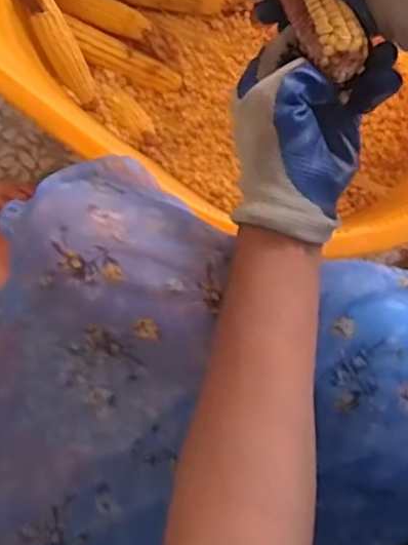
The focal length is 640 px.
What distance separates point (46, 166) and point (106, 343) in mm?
587

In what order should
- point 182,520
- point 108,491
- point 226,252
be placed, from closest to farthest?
1. point 182,520
2. point 226,252
3. point 108,491

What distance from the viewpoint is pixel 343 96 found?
15.53 inches

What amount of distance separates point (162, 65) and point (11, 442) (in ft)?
1.800

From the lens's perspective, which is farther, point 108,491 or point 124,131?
point 124,131

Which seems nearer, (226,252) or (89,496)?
(226,252)

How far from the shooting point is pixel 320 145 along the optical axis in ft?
1.191

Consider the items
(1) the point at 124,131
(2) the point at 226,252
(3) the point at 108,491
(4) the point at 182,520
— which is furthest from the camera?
(1) the point at 124,131

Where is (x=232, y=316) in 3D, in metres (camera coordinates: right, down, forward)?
(0.017, 0.023, 0.364)

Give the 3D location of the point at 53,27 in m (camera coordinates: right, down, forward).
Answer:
(-0.185, -0.303, 0.767)

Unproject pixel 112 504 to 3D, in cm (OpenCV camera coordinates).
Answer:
(-5.9, 15.0, 45.4)

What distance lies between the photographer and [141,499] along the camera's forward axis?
17.70 inches

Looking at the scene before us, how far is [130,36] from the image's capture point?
32.05 inches

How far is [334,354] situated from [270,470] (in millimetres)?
88

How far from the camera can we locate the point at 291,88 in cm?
35.2

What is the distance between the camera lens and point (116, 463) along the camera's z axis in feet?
1.429

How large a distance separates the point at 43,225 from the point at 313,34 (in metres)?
0.200

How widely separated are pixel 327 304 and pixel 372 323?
0.101 feet

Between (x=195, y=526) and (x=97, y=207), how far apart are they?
182mm

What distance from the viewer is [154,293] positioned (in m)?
0.381

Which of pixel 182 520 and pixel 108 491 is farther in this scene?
pixel 108 491

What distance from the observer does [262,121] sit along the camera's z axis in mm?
355

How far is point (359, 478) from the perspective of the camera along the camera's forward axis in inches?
16.62
